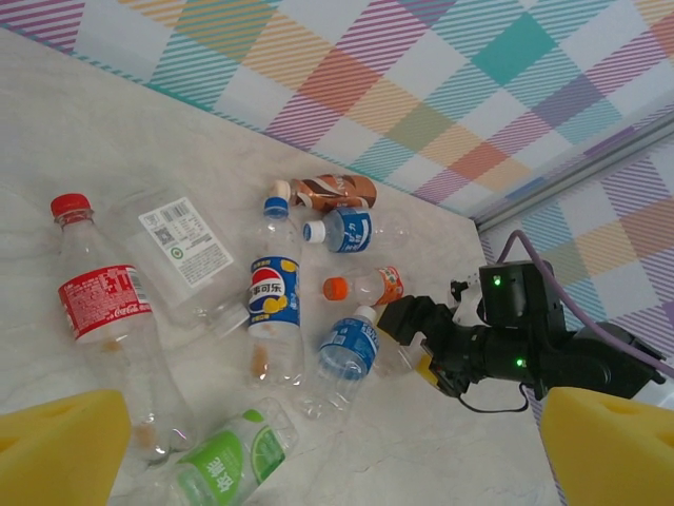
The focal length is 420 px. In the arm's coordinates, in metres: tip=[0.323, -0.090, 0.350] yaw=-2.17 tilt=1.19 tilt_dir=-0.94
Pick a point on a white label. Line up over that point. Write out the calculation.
White label: at (184, 248)
Spot straight below the gripper: (52, 504)
Gap right in the picture ≈ 0.033 m
Gap up in the picture ≈ 0.213 m
Picture right, in the arm's axes = (cos(yaw), sin(yaw)) = (cos(-2.17), sin(-2.17)) = (-0.564, -0.826)
Picture up, in the arm's axes = (-sin(yaw), cos(yaw)) = (0.826, -0.564)
Move = gap right × picture right + gap up × picture up = 0.033 × (-0.564, -0.826) + 0.213 × (0.826, -0.564) = (0.157, -0.147) m
Target = tip + move = (0.323, -0.090) + (0.157, -0.147) = (0.480, -0.237) m
Length of the move = √(0.157² + (-0.147)²) = 0.215 m
Lined up to begin with (within 0.02 m)? 0.215 ≥ 0.02, so no
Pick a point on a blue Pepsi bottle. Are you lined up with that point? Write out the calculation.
Blue Pepsi bottle: at (274, 307)
Spot straight below the gripper: (52, 504)
Gap right in the picture ≈ 0.136 m
Gap up in the picture ≈ 0.180 m
Picture right, in the arm's axes = (cos(yaw), sin(yaw)) = (cos(-2.17), sin(-2.17)) = (-0.564, -0.826)
Picture up, in the arm's axes = (-sin(yaw), cos(yaw)) = (0.826, -0.564)
Move = gap right × picture right + gap up × picture up = 0.136 × (-0.564, -0.826) + 0.180 × (0.826, -0.564) = (0.072, -0.214) m
Target = tip + move = (0.323, -0.090) + (0.072, -0.214) = (0.395, -0.304) m
Length of the move = √(0.072² + (-0.214)²) = 0.226 m
Lined up (within 0.02 m)? 0.226 ≥ 0.02, so no
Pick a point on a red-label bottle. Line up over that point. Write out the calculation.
Red-label bottle: at (100, 307)
Spot straight below the gripper: (52, 504)
Gap right in the picture ≈ -0.020 m (as if seen from straight overhead; perspective puts the point's pixel right of the landing spot)
Gap up in the picture ≈ 0.129 m
Picture right, in the arm's axes = (cos(yaw), sin(yaw)) = (cos(-2.17), sin(-2.17)) = (-0.564, -0.826)
Picture up, in the arm's axes = (-sin(yaw), cos(yaw)) = (0.826, -0.564)
Move = gap right × picture right + gap up × picture up = -0.020 × (-0.564, -0.826) + 0.129 × (0.826, -0.564) = (0.118, -0.056) m
Target = tip + move = (0.323, -0.090) + (0.118, -0.056) = (0.441, -0.146) m
Length of the move = √(0.118² + (-0.056)²) = 0.131 m
Lined up to begin with (within 0.02 m)? 0.131 ≥ 0.02, so no
